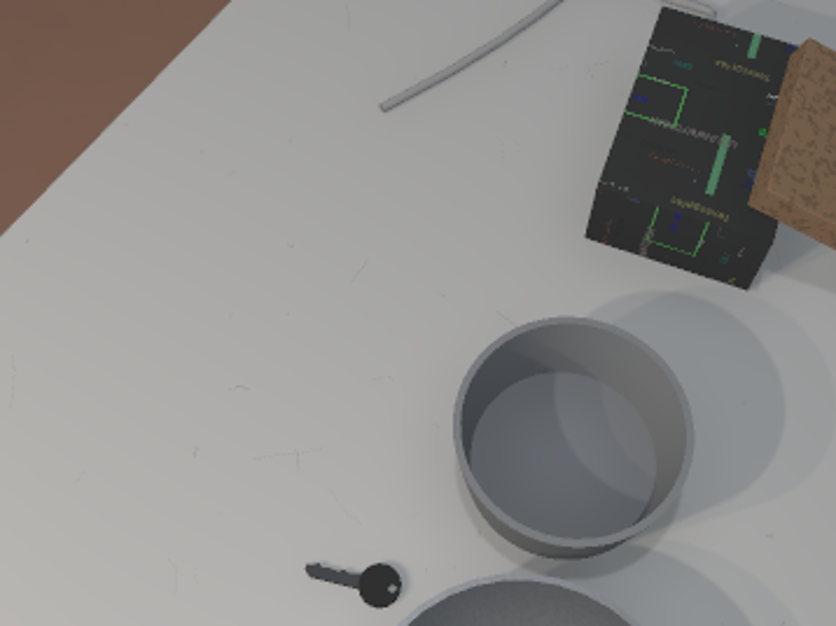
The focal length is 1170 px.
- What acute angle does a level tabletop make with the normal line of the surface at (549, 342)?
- 7 degrees
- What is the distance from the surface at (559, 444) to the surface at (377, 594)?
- 114 mm
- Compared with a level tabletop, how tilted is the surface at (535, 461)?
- 0 degrees
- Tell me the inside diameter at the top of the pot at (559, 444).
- 104 mm
